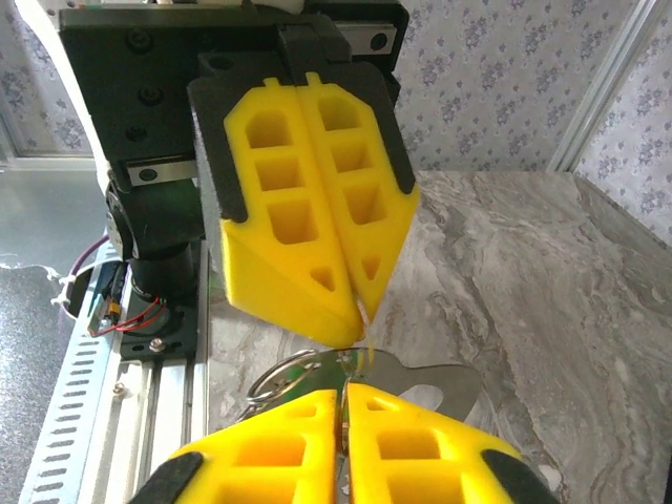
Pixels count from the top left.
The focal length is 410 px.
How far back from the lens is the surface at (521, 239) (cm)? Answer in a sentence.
The depth of the surface at (521, 239) is 62.7cm.
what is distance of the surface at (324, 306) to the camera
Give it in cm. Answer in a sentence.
From where the picture was taken, the surface at (324, 306) is about 9.1cm away.
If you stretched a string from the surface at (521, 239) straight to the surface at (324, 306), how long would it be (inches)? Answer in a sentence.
The segment joining the surface at (521, 239) and the surface at (324, 306) has a length of 23.9in.
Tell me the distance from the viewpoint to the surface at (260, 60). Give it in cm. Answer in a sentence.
The range from the camera to the surface at (260, 60) is 10.7cm.
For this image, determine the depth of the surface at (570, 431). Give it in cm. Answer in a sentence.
The estimated depth of the surface at (570, 431) from the camera is 39.3cm.
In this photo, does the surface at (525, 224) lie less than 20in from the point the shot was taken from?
no
